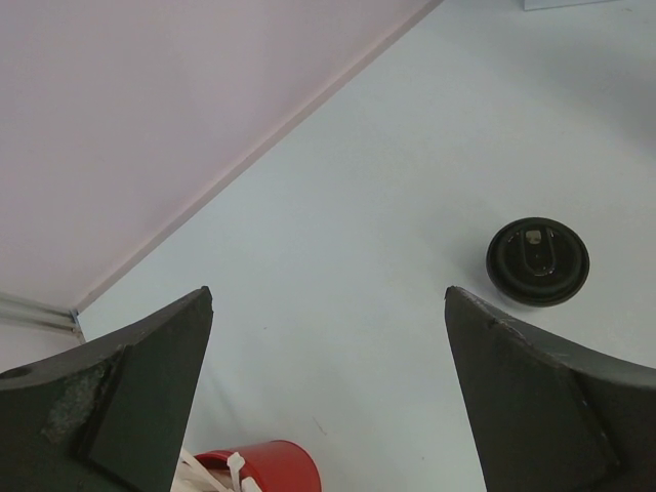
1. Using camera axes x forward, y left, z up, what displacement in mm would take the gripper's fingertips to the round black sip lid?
226, -197, 7
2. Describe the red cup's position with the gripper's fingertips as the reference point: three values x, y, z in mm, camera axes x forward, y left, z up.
250, 48, -201
